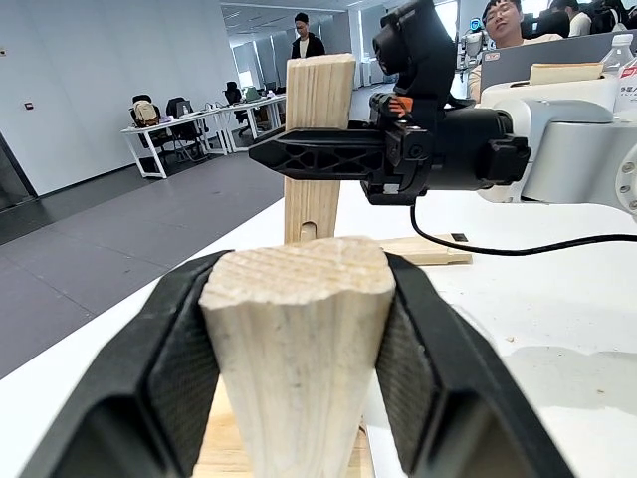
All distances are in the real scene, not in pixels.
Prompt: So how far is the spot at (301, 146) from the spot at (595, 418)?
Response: 0.297 m.

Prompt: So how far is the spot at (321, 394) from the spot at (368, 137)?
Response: 0.139 m.

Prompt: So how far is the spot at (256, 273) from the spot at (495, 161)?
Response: 0.157 m.

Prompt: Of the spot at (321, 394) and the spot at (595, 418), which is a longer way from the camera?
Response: The spot at (595, 418).

